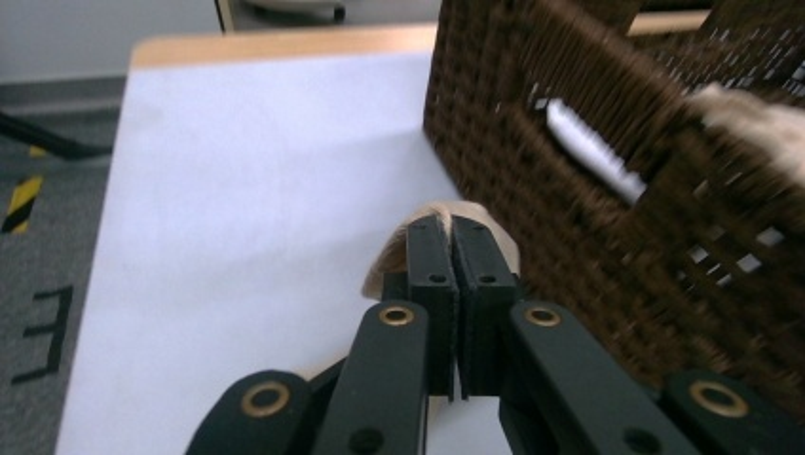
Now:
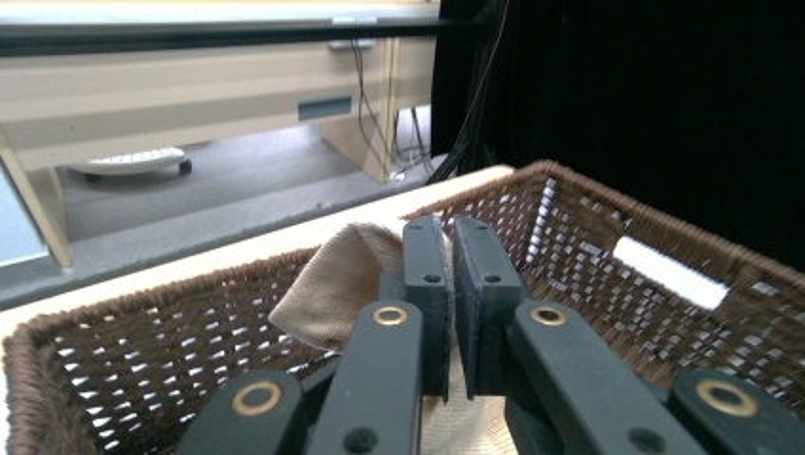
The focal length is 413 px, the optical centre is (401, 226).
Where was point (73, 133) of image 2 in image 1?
out of view
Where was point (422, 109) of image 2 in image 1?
out of view
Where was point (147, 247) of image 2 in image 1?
hidden
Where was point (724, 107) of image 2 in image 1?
out of view
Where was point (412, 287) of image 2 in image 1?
on the gripper
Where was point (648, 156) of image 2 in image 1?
out of view
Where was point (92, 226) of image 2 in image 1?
hidden
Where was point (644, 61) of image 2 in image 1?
out of view
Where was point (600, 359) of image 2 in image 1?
on the gripper
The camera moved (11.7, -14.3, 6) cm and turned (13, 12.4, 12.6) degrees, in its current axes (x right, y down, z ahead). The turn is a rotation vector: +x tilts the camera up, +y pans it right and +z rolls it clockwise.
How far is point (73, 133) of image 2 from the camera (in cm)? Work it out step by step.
Same point in image 1: out of view, so can't triangulate
Estimated depth ~ 110.6 cm
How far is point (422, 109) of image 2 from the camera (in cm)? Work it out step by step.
Same point in image 1: out of view, so can't triangulate
Estimated depth ~ 183.7 cm
